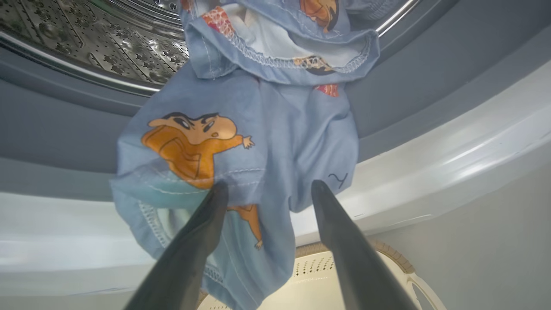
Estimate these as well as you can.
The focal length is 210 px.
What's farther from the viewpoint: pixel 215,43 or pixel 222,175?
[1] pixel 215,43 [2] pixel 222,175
[1] pixel 215,43
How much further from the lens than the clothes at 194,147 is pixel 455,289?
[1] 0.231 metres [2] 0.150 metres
[1] 0.231 metres
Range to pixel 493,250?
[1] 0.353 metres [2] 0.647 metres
[1] 0.353 metres
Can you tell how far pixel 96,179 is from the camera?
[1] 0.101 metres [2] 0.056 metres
[1] 0.101 metres
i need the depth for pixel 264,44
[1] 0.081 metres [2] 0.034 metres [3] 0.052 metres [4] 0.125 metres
[4] 0.125 metres
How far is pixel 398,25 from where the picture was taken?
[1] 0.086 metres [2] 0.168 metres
[2] 0.168 metres
